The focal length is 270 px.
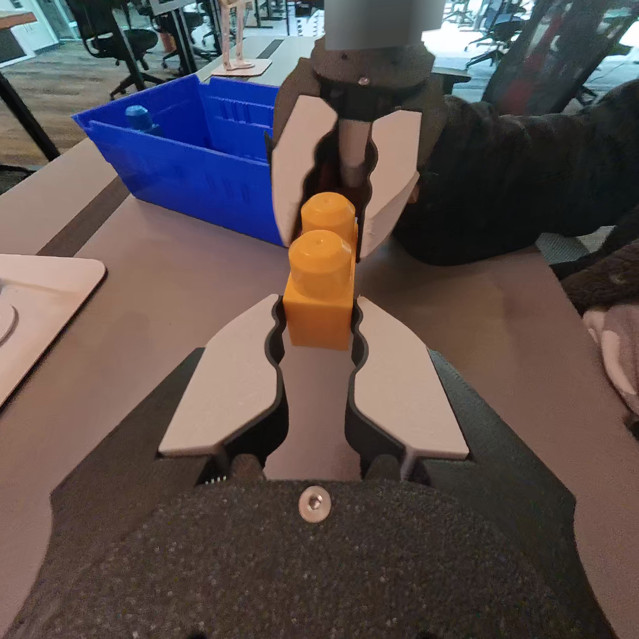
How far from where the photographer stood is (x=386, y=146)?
0.146 meters

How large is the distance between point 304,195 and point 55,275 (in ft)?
1.067

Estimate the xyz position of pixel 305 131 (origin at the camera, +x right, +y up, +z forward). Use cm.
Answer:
(-0.8, 10.5, 15.1)

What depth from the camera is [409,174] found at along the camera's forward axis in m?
0.140

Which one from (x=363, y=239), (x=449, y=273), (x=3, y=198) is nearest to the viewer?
(x=363, y=239)

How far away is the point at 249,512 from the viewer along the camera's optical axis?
1.88 inches

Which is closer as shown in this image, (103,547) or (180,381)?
(103,547)

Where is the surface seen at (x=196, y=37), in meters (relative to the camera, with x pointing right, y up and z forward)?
(-1.939, 4.454, 4.238)

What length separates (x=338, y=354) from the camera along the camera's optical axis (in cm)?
24.4

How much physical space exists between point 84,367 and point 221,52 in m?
5.475

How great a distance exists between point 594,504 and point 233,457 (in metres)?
0.247

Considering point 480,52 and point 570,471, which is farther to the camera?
point 480,52

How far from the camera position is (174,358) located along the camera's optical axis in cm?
24.1

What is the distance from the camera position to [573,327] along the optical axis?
10.26 inches

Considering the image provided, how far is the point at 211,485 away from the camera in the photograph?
51 mm

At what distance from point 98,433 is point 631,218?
1.644 ft

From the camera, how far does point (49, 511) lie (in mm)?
174

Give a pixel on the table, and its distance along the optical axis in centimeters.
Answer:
[172, 276], 30.2 centimeters
